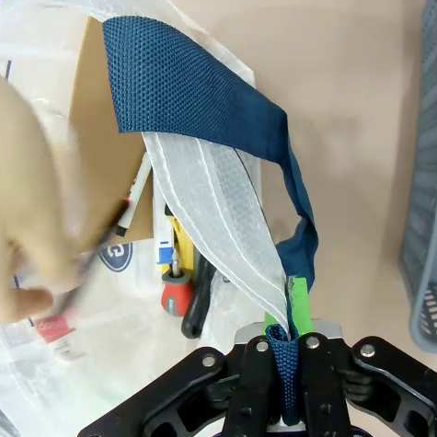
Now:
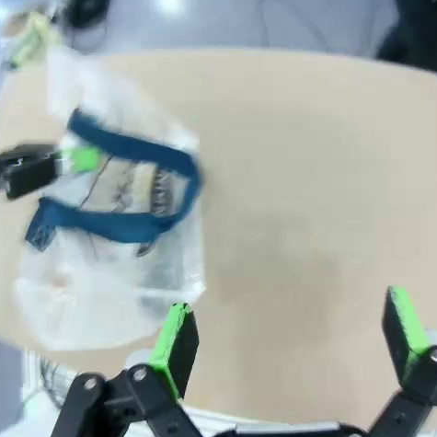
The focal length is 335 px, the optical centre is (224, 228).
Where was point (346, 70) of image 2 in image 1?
out of view
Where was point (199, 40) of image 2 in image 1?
out of view
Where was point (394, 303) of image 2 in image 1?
on the gripper
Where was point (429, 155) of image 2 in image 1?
out of view
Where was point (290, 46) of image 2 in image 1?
out of view
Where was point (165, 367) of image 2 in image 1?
on the gripper
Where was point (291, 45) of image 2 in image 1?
out of view
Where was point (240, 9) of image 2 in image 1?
out of view
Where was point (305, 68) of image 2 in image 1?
out of view
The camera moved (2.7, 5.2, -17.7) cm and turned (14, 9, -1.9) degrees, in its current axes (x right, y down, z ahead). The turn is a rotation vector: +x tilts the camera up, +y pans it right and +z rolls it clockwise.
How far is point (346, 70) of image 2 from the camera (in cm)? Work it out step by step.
Same point in image 1: out of view, so can't triangulate
Depth ≈ 50.3 cm
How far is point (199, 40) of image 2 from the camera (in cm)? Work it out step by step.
Same point in image 1: out of view, so can't triangulate
Depth ≈ 161.0 cm
